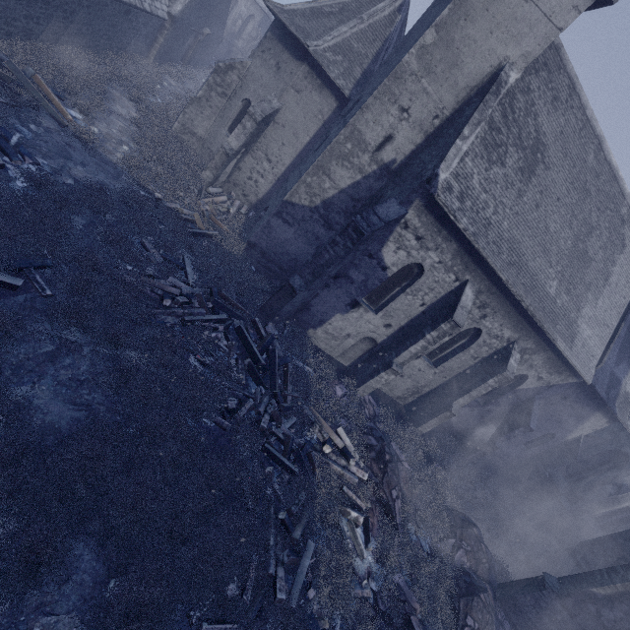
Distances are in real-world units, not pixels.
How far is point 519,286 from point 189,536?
493 inches

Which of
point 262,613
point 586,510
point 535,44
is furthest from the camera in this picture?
point 586,510

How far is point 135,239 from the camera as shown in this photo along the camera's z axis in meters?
9.09

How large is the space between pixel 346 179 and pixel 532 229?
7.19m

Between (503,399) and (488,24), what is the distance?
1525 centimetres

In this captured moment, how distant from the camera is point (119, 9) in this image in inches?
583

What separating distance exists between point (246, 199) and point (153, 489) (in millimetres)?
14055

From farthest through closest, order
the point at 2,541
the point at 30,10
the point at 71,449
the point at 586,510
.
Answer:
the point at 586,510
the point at 30,10
the point at 71,449
the point at 2,541

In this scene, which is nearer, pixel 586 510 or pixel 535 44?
pixel 535 44

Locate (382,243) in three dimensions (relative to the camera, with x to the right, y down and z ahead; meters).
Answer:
(2.32, -2.45, 10.83)

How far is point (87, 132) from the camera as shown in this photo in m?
10.8

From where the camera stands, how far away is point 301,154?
1505 centimetres

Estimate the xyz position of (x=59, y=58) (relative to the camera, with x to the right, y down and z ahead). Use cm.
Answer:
(-1055, -1059, 1301)

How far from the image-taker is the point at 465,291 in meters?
11.6

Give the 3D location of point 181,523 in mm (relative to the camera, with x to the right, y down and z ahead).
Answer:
(-2357, 3679, 5566)

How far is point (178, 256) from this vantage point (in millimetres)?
10383

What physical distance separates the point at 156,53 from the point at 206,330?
841 inches

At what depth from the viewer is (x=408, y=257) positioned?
11.2 meters

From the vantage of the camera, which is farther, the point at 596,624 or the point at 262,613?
the point at 596,624

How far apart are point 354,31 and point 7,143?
13.0m

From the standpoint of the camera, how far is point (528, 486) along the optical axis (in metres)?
20.1

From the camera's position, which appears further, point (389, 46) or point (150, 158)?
point (389, 46)

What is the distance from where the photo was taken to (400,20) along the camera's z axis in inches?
537
